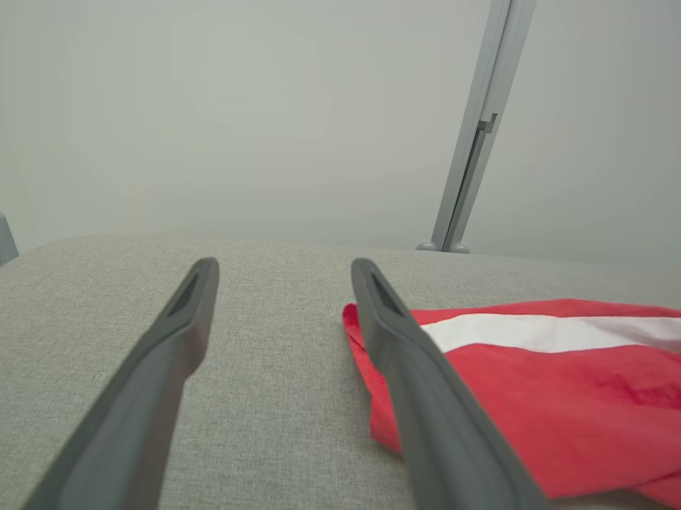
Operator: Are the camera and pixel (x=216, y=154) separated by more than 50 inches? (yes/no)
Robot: No.
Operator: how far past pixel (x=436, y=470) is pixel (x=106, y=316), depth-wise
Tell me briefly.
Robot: by 8.3 inches
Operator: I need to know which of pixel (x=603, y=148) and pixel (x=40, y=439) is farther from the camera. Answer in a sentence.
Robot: Pixel (x=603, y=148) is farther.
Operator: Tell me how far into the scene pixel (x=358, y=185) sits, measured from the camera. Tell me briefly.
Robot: Approximately 27.4 inches.
